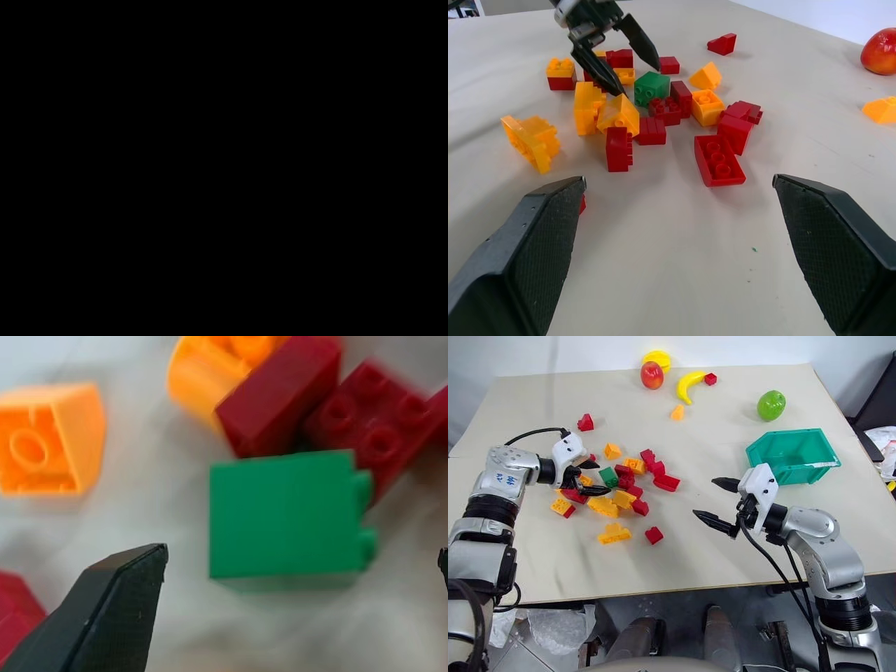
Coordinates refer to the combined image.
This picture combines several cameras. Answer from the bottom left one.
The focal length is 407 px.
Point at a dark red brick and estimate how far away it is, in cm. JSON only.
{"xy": [378, 420], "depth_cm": 11.9}
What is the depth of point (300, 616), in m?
0.125
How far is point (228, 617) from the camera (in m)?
0.127
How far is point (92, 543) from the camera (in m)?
0.141
